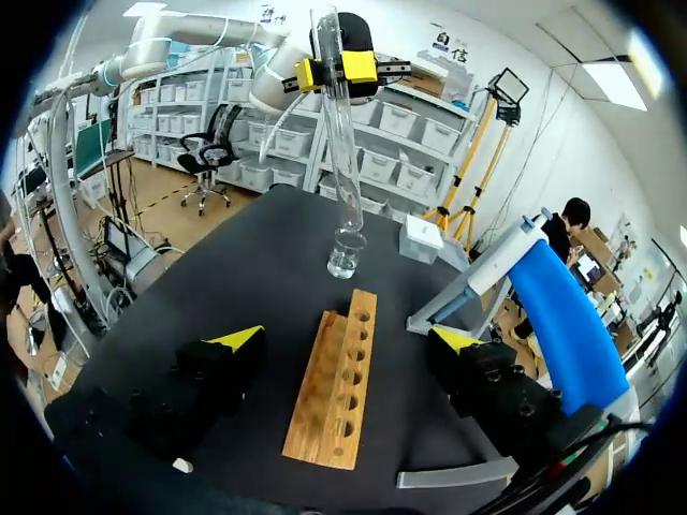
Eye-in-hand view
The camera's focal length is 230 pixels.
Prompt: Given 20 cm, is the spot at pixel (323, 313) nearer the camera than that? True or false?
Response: False.

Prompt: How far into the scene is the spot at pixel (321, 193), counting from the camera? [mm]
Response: Roughly 2002 mm.

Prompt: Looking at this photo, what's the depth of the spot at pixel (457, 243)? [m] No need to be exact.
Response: Roughly 0.67 m.

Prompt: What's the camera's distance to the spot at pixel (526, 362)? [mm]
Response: Roughly 1294 mm.

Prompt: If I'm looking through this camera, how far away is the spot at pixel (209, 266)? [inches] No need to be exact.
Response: Roughly 15 in.

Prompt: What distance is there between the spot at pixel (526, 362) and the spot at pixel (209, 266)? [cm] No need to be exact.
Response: Roughly 220 cm.

